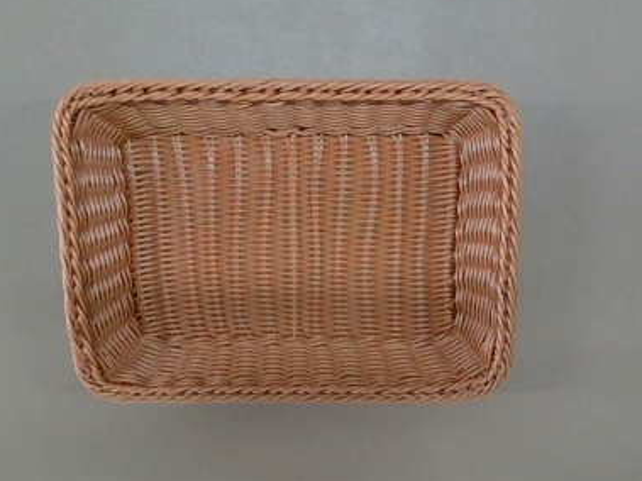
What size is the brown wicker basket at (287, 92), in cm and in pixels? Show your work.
Physical span ≈ 34.0 cm
Opposite edges: (60, 240), (519, 240)
Span in the image = 519 - 60 = 459 px
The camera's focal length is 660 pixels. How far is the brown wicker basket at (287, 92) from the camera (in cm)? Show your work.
Depth = focal length · physical span / span in the image = 660 · 34.0 / 459 = 48.9 cm
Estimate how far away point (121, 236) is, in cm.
53.3
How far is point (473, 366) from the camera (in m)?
0.520
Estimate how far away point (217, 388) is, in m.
0.512
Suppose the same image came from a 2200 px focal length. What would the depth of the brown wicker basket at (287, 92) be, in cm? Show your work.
Depth = focal length · physical span / span in the image = 2200 · 34.0 / 459 = 163.0 cm
